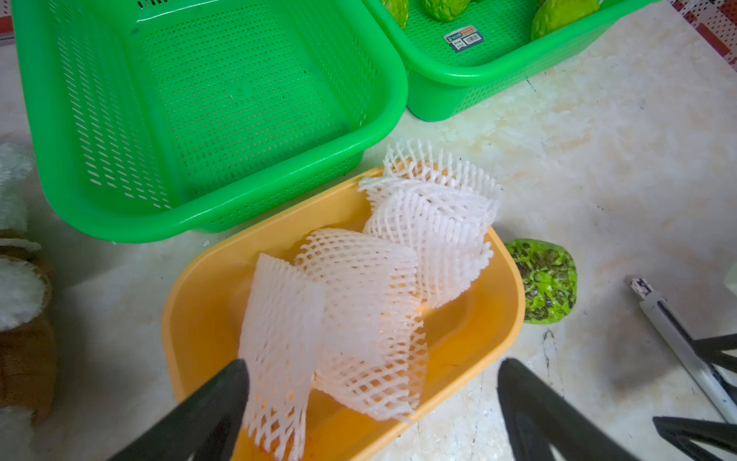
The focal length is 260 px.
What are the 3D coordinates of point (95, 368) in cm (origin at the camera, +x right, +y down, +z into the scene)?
(-23.1, 11.0, 21.5)

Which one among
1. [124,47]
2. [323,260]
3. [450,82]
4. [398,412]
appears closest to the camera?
[398,412]

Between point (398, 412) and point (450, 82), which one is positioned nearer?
point (398, 412)

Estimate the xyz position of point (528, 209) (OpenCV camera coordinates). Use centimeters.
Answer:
(17.8, -2.0, 29.5)

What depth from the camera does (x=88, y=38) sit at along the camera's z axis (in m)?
0.257

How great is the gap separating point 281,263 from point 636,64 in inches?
22.29

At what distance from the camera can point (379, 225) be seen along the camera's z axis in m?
0.197

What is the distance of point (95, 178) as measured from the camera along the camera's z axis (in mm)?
185

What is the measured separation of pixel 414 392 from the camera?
16.9 cm

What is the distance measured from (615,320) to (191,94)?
20.48 inches

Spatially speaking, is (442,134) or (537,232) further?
(442,134)

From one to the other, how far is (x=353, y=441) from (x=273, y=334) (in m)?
0.085

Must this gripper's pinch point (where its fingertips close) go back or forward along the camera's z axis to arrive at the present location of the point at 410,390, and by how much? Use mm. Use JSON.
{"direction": "forward", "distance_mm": 72}

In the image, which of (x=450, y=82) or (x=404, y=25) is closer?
(x=450, y=82)

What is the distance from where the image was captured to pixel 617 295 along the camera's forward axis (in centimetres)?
27.0

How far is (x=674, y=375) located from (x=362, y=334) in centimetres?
31.2

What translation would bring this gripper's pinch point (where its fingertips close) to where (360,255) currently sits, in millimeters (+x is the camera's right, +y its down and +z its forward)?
(-9, -31, 97)

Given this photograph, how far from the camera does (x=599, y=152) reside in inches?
12.98

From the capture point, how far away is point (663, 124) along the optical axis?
0.354 m

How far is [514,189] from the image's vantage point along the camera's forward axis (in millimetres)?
302

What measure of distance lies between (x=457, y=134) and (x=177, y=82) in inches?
13.63

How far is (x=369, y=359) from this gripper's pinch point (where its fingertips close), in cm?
8.4

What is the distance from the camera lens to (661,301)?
0.261 meters

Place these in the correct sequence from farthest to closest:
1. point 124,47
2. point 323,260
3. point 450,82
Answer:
point 124,47 > point 450,82 > point 323,260

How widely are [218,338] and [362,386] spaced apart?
0.126 m

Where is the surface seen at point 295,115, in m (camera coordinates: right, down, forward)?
(-0.092, -0.125, 0.309)

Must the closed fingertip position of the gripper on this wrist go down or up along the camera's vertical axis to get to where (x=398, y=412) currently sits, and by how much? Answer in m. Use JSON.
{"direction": "down", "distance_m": 0.057}
